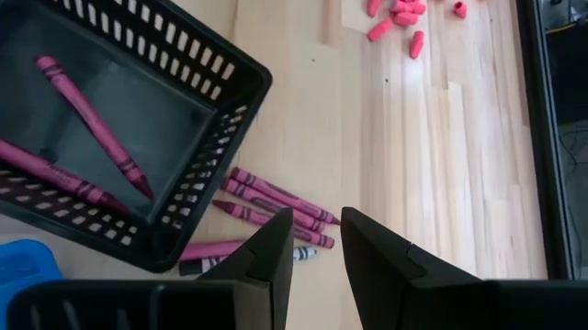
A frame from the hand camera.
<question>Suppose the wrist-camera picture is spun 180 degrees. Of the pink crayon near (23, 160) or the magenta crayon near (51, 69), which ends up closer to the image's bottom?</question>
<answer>the magenta crayon</answer>
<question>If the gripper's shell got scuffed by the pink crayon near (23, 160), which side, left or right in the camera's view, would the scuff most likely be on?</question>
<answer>left</answer>
